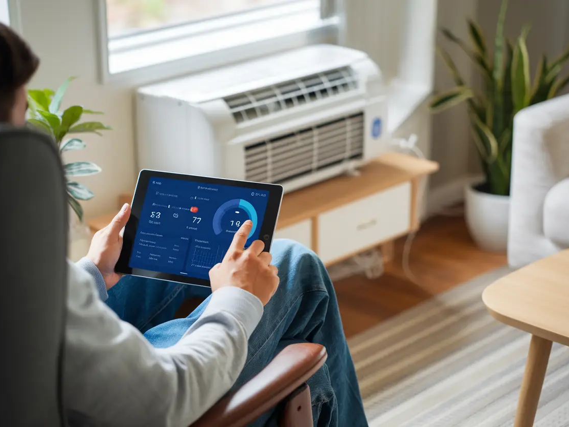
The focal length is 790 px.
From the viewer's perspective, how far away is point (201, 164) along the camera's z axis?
217 centimetres

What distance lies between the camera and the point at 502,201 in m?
2.77

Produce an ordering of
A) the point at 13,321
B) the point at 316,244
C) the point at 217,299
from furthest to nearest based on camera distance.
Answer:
the point at 316,244
the point at 217,299
the point at 13,321

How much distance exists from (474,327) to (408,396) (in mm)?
454

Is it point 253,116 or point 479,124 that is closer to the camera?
point 253,116

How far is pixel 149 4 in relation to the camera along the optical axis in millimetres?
2407

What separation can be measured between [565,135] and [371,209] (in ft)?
2.04

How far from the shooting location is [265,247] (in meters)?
1.25

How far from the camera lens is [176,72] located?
7.73 feet

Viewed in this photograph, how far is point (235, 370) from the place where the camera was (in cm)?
105

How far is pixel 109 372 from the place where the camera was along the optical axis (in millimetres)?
888

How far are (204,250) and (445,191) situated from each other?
212cm

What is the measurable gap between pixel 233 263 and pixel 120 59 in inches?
52.1

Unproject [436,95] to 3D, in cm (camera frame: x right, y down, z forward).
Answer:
(58, -45, 304)

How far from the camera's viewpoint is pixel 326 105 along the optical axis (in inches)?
94.8

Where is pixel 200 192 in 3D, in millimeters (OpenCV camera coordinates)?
(-143, -36, 1346)

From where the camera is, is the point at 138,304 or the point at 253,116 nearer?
the point at 138,304

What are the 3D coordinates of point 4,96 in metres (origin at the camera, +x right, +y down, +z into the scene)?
(-0.28, -0.12, 0.79)

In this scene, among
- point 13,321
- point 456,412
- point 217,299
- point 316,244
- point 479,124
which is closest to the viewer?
point 13,321

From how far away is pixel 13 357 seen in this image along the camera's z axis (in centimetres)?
70

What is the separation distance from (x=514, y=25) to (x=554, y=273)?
1813mm

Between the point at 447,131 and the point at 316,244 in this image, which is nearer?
the point at 316,244

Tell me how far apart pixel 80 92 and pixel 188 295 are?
914mm
